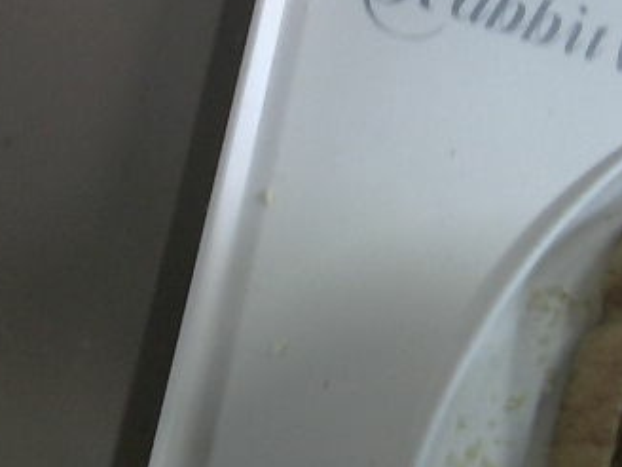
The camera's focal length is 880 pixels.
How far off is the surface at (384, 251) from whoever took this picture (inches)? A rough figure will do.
Depth: 9 in.
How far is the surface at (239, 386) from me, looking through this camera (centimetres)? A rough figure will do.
Around 21 cm.
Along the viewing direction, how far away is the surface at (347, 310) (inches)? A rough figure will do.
Around 9 in.
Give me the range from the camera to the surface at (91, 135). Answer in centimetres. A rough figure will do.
Somewhere near 20 cm.
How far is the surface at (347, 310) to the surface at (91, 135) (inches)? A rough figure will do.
The distance is about 3 in.
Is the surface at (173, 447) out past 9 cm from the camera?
yes
